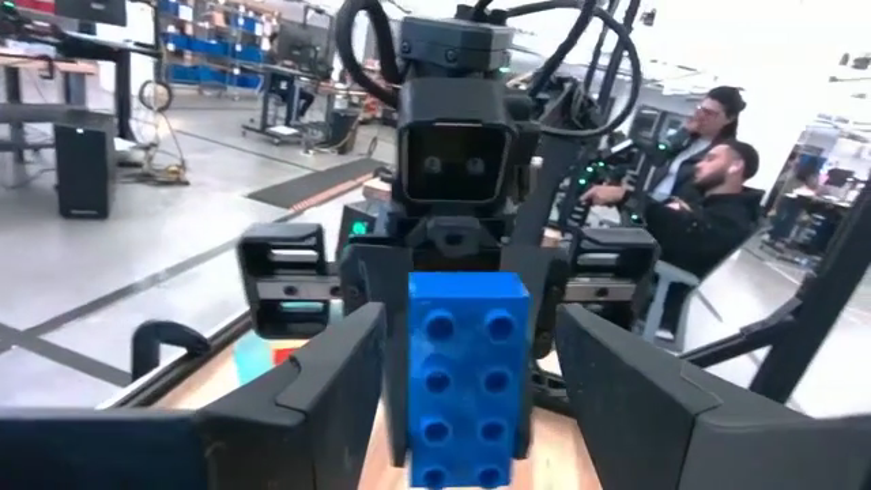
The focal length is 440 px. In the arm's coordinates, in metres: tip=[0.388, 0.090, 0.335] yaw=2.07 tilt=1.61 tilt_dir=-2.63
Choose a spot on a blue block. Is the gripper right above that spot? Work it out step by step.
Blue block: pixel (467, 305)
Where the gripper would land: (479, 325)
Offset right in the image ≈ -0.005 m
Offset up in the image ≈ -0.002 m
Image right, in the arm's axes = (cos(yaw), sin(yaw)) = (cos(2.07), sin(2.07)) = (-0.479, 0.878)
Image up, in the arm's axes = (-sin(yaw), cos(yaw)) = (-0.878, -0.479)
Move = offset right × image right + offset up × image up = -0.005 × (-0.479, 0.878) + (-0.002) × (-0.878, -0.479) = (0.004, -0.003) m
New position = tip + move = (0.388, 0.090) + (0.004, -0.003) = (0.392, 0.087) m
Distance to move = √(0.004² + (-0.003)²) = 0.005 m
Lined up (within 0.02 m)? 0.005 < 0.02, so yes
